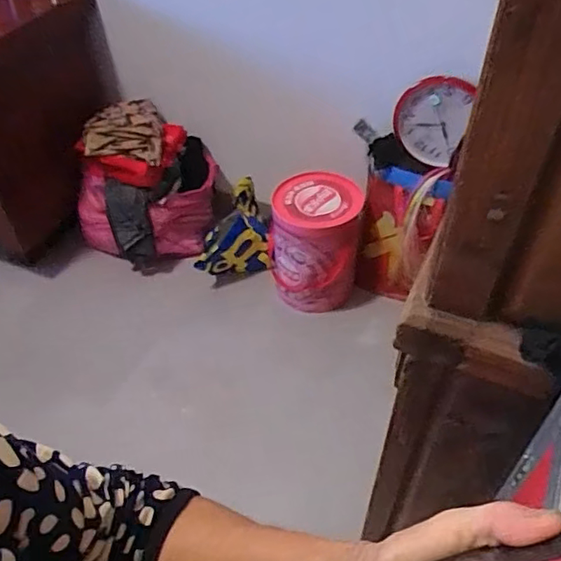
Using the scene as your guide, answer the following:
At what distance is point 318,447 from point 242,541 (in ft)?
4.396

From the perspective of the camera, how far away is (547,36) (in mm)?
350

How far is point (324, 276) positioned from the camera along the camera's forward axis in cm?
159.3

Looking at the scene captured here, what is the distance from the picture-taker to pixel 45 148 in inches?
68.67

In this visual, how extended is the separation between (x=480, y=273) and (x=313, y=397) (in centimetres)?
128.4

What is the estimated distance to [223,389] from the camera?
1881mm

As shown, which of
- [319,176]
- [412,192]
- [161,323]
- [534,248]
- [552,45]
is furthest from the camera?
[161,323]

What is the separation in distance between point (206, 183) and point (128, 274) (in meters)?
0.421

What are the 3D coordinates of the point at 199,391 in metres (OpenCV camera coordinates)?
(-0.284, 0.388, 1.897)

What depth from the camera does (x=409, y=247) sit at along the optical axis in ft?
5.272

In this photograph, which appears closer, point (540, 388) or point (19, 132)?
point (540, 388)

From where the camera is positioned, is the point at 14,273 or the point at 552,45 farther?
the point at 14,273

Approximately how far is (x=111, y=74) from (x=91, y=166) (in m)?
0.285

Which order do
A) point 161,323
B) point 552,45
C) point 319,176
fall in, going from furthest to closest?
point 161,323
point 319,176
point 552,45

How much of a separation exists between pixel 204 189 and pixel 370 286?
2.022ft

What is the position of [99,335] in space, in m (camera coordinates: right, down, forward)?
(-0.650, 0.199, 1.951)

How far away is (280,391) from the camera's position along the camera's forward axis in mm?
1813

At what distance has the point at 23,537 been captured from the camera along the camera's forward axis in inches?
10.64

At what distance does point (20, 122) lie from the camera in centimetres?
167.0

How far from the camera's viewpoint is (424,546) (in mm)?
272

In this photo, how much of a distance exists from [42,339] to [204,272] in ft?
2.268

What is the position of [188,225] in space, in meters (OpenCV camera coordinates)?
(-0.309, -0.185, 1.848)
